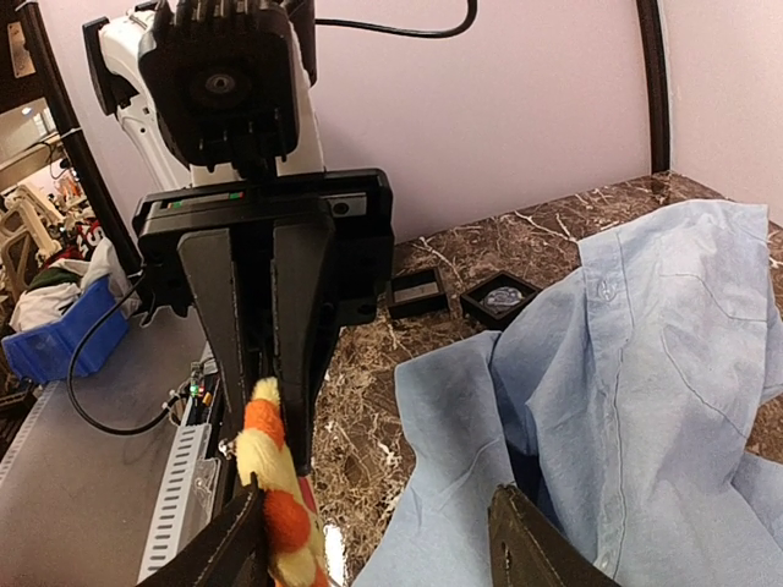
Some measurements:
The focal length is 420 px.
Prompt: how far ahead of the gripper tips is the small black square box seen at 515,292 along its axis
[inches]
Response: 13.7

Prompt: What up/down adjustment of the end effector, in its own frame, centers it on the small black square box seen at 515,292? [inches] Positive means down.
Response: 4.2

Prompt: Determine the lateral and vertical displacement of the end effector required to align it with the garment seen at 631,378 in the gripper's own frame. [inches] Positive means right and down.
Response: 4.9, 1.1

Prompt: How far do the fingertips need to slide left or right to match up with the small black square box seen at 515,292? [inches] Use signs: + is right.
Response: 5.9

